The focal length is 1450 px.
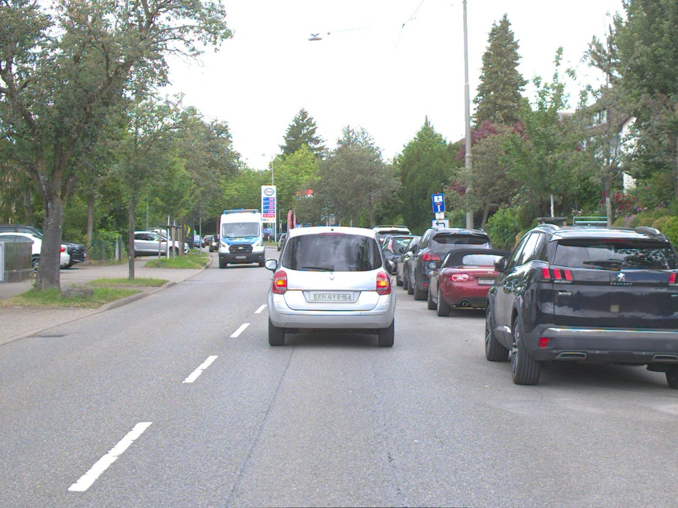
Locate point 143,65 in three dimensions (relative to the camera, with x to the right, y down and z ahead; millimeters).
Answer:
(-4050, -3871, 30024)

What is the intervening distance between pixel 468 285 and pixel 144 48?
8.68 meters

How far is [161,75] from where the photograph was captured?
29.8 metres

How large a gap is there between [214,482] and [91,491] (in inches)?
29.4

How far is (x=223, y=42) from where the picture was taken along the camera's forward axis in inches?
1361

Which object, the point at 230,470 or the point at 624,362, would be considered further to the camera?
the point at 624,362

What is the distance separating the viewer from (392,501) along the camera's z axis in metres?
8.22

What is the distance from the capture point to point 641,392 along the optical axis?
14320mm

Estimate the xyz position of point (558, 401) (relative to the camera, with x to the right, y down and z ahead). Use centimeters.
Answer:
(203, 136, 1342)

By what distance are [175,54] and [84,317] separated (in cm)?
701

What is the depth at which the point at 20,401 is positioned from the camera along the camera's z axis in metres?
13.6

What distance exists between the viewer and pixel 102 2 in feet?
117

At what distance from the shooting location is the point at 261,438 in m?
10.6

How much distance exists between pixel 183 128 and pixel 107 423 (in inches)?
1237

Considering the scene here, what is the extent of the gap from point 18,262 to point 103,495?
33987 mm

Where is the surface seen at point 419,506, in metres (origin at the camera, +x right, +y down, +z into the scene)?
(0.45, 1.41, 8.17)

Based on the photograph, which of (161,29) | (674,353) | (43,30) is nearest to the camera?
(674,353)

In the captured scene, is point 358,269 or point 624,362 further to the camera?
point 358,269

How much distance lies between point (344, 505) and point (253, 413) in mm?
4125

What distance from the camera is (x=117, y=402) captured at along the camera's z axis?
43.6ft

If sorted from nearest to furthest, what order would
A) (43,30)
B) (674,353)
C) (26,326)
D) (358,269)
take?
(674,353) → (358,269) → (26,326) → (43,30)

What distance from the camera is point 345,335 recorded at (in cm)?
1872

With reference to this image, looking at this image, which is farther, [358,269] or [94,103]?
[94,103]
